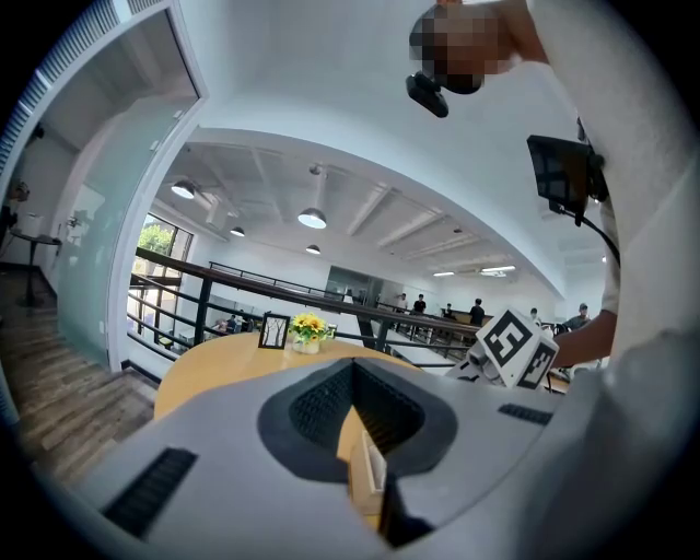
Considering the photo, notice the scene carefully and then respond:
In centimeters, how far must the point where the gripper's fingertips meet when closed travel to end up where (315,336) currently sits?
61.1

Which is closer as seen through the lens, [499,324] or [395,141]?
[499,324]

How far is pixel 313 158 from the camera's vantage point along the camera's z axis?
1220 mm

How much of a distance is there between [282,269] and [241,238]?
197.2cm

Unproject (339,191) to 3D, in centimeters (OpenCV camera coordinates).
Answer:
(-25.8, -212.7, 372.6)

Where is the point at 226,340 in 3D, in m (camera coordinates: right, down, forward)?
(-0.492, 0.246, 0.546)

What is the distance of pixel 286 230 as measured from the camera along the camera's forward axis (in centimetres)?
560.1

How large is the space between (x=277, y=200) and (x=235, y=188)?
4.085 ft

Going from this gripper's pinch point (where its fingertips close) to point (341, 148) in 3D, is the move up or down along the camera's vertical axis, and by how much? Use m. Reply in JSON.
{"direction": "up", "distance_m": 1.100}

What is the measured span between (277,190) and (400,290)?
5.306m

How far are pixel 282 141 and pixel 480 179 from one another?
2.212 meters

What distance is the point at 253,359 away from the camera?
1.614ft

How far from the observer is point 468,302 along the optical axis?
5132mm

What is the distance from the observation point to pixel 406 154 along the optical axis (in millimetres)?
1268

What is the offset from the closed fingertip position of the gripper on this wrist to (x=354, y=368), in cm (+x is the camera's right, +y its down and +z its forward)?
(-0.5, 0.4, -1.1)

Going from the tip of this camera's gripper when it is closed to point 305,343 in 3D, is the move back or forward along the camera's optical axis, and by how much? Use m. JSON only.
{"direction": "forward", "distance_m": 0.545}

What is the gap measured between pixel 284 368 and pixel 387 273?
232.31 inches

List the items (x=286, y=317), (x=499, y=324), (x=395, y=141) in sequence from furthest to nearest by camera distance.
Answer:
(x=395, y=141)
(x=286, y=317)
(x=499, y=324)

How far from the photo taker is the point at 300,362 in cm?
58.8

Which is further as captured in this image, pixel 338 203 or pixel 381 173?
pixel 338 203

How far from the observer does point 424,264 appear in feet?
19.670

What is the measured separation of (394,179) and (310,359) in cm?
148.9

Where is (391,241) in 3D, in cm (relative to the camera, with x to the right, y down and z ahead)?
(136.9, -128.3, 536.7)

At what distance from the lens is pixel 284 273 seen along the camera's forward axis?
5778mm

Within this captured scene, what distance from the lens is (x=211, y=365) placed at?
1.180 feet

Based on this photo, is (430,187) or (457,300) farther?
(457,300)

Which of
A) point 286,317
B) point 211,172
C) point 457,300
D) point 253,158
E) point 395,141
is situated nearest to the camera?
point 286,317
